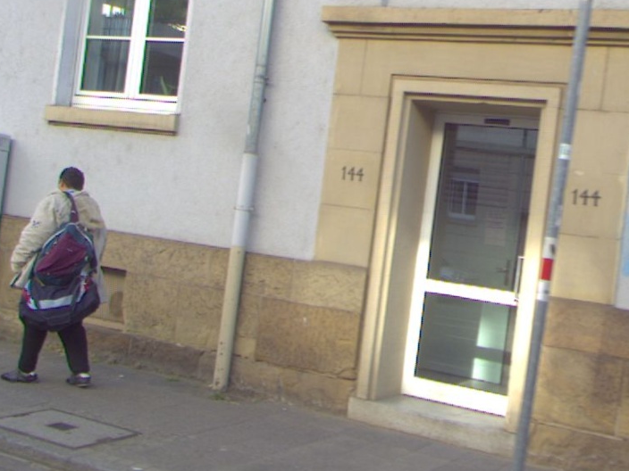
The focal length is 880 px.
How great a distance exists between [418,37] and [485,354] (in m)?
3.03

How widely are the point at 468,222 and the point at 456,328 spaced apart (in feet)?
3.20

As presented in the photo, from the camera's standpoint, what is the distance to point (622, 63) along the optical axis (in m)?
5.64

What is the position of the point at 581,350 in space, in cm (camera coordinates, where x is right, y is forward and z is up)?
(177, 565, -73)

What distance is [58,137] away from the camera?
8464 mm

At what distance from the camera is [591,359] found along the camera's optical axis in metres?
5.60

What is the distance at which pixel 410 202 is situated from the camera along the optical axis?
668 centimetres

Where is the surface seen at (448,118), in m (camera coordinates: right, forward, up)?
(1.06, 6.86, 0.89)

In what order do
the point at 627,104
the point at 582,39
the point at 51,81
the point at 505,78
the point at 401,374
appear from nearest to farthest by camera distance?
the point at 582,39
the point at 627,104
the point at 505,78
the point at 401,374
the point at 51,81

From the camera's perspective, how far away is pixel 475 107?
249 inches

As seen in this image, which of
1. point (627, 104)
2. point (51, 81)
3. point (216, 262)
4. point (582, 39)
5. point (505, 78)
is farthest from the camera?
point (51, 81)

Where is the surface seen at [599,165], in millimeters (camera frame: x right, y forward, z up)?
(1894, 5683, 455)

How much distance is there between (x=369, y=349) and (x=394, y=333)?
245mm

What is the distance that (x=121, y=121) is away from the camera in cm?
794

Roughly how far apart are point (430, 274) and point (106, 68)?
13.7 ft

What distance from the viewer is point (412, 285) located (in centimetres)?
683

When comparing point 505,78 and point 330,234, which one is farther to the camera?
point 330,234

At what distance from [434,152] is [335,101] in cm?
86

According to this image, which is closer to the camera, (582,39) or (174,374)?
(582,39)

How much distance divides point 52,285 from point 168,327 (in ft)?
3.98

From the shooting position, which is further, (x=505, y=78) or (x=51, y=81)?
(x=51, y=81)

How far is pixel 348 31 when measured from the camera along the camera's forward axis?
22.2 ft

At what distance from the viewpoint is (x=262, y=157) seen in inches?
284
